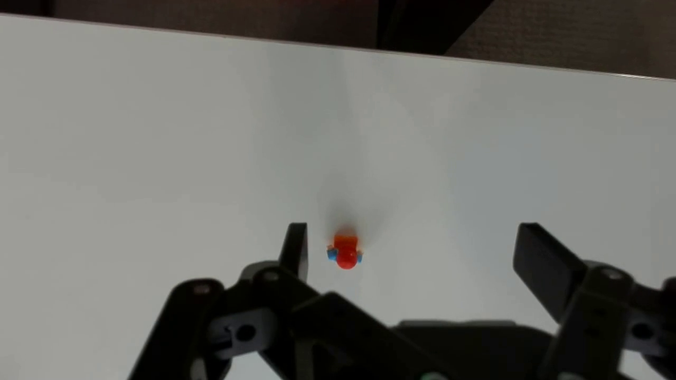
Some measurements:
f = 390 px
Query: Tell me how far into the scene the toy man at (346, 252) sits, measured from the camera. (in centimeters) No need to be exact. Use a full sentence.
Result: In this image, the depth of the toy man at (346, 252) is roughly 23 cm.
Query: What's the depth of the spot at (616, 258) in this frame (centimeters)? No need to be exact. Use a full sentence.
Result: The camera sees the spot at (616, 258) at a depth of 26 cm.
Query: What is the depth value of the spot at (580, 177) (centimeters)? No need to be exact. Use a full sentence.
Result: In this image, the depth of the spot at (580, 177) is roughly 26 cm.
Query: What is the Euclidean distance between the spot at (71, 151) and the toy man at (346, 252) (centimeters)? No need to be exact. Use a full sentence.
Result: From the spot at (71, 151) to the toy man at (346, 252) it is 19 cm.
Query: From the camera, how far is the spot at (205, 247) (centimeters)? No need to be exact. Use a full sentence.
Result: The spot at (205, 247) is at a depth of 26 cm.
